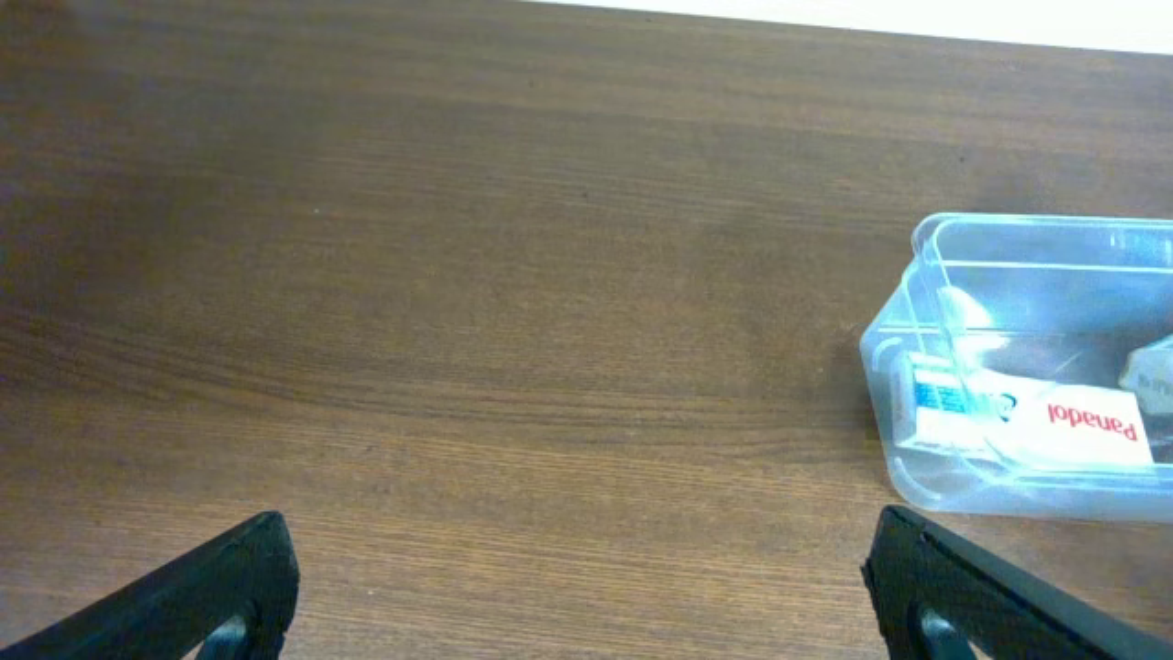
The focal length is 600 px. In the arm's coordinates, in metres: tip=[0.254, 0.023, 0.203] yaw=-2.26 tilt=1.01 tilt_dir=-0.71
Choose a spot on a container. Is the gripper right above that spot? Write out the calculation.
Container: pixel (1023, 310)
Going straight down, the gripper lands at: (570, 643)
Gap right in the picture ≈ 0.273 m
Gap up in the picture ≈ 0.181 m
Picture right, in the arm's axes = (cos(yaw), sin(yaw)) = (cos(-2.26), sin(-2.26)) = (-0.636, -0.772)
Picture up, in the arm's axes = (-sin(yaw), cos(yaw)) = (0.772, -0.636)
Move = gap right × picture right + gap up × picture up = 0.273 × (-0.636, -0.772) + 0.181 × (0.772, -0.636) = (-0.034, -0.326) m
Target = tip + move = (0.254, 0.023) + (-0.034, -0.326) = (0.220, -0.303) m
Distance to move = √((-0.034)² + (-0.326)²) = 0.328 m
Lined up (within 0.02 m)? 0.328 ≥ 0.02, so no
